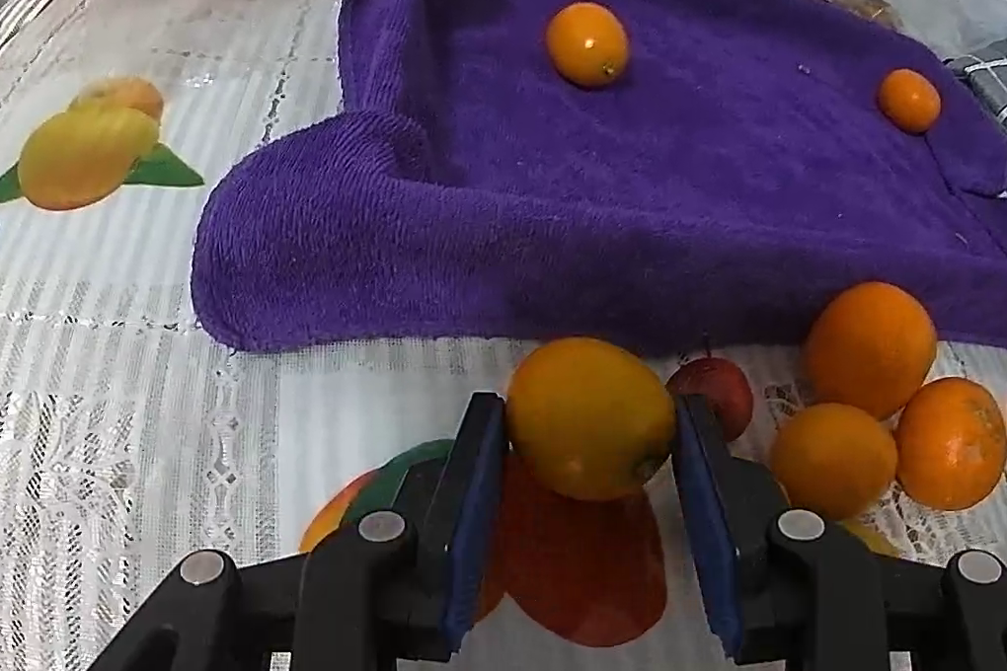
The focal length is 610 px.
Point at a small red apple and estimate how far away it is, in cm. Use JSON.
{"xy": [710, 375], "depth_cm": 14.5}
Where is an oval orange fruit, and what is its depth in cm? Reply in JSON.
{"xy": [831, 460], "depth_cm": 13.3}
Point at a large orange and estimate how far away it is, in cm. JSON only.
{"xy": [870, 348], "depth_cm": 15.2}
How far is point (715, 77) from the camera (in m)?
0.277
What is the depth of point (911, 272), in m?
0.178
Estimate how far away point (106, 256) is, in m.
0.130
